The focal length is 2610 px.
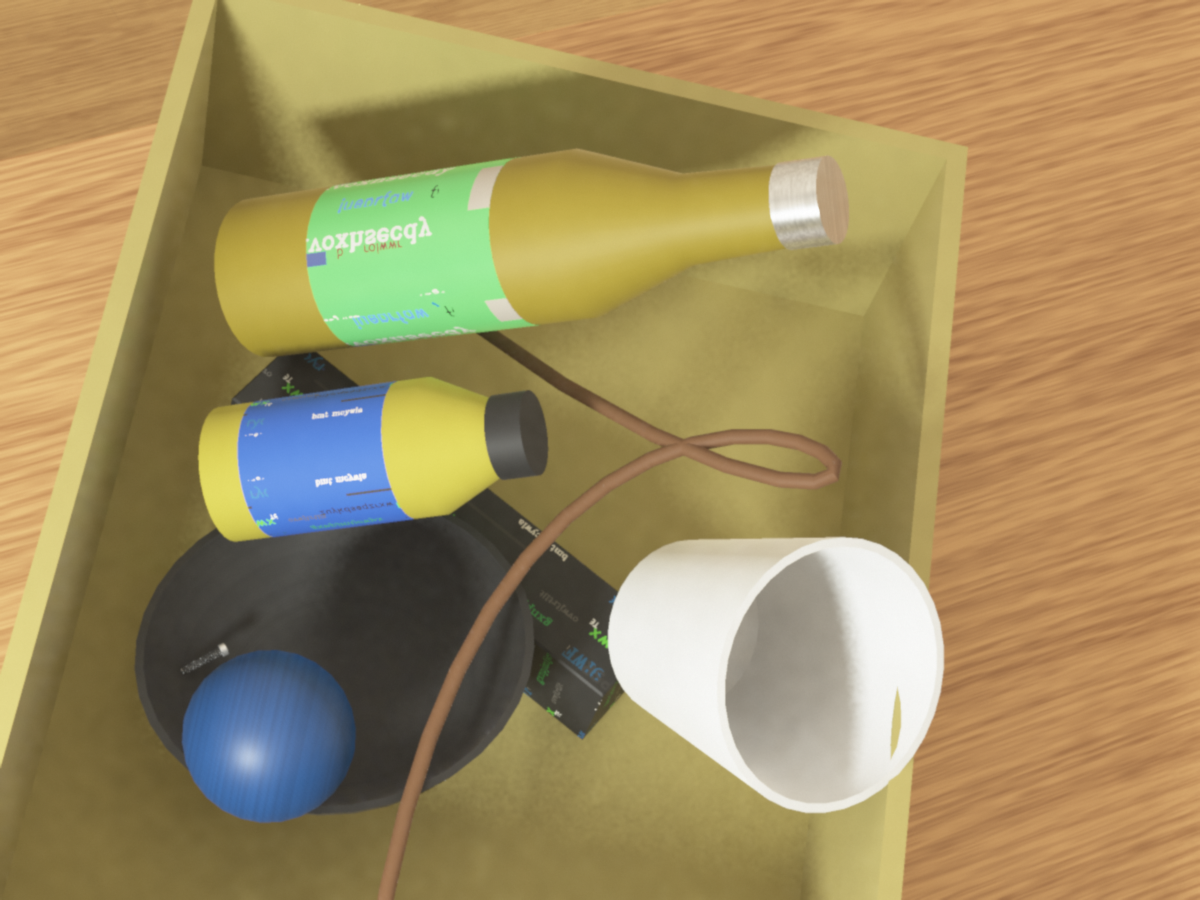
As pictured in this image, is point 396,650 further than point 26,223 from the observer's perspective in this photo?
No

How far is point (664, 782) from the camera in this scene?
985 mm

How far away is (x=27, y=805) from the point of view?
935mm

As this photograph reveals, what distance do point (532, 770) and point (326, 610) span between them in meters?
0.098

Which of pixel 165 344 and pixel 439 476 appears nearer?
pixel 439 476

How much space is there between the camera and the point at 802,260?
1075 millimetres

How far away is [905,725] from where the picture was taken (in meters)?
0.882

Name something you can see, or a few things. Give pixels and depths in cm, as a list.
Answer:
- bolt (205,658): 93.1 cm

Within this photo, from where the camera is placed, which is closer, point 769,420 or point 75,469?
point 75,469

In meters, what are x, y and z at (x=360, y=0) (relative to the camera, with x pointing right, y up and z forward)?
(-0.206, 0.387, 2.247)

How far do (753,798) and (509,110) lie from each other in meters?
0.282

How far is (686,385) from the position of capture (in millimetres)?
1071

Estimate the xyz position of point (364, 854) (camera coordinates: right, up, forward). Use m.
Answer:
(-0.086, -0.147, 0.950)

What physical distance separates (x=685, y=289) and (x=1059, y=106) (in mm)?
213

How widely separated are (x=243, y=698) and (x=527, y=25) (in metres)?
1.499

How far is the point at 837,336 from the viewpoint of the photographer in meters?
1.097

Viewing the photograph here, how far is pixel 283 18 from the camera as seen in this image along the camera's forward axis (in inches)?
38.87

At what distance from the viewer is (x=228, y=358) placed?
1037mm
